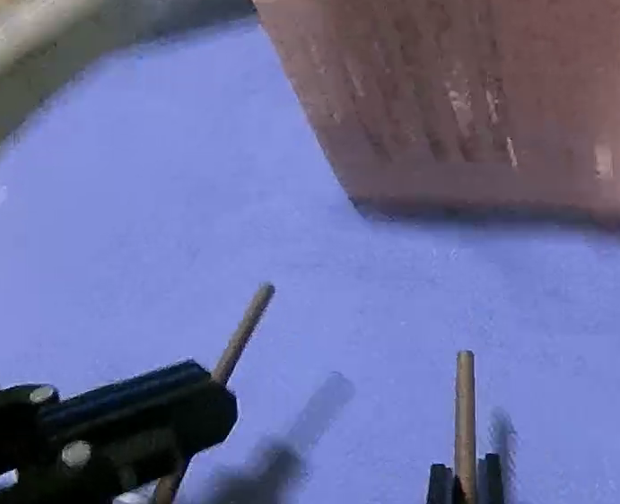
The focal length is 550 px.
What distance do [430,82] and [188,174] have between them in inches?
6.73

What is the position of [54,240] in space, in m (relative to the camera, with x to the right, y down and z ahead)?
(-0.164, -0.013, 0.325)

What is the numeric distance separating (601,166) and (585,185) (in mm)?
11

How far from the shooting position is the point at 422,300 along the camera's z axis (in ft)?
0.601

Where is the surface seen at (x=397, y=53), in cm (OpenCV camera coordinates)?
(2.4, -6.1, 16.0)

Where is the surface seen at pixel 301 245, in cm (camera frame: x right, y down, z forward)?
(-0.4, -0.3, 22.4)

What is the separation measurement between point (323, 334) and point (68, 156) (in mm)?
318

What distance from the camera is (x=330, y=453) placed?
161 mm

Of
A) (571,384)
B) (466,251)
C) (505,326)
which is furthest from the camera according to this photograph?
(466,251)

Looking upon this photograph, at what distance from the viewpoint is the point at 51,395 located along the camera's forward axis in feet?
0.442

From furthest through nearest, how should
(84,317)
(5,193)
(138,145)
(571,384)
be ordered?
1. (5,193)
2. (138,145)
3. (84,317)
4. (571,384)

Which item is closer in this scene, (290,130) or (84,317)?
(84,317)

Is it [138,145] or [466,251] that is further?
[138,145]

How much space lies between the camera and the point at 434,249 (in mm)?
196

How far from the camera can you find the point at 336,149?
20.5cm

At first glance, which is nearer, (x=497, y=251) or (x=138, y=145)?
(x=497, y=251)

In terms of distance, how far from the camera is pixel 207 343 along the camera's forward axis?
21.0cm

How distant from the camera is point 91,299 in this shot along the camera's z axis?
0.864 ft

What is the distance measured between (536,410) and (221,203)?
178mm

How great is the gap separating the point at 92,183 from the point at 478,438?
30.3 centimetres

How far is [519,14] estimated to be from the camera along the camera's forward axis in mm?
133

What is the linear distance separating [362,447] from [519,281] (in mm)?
75

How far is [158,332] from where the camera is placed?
22.6 cm
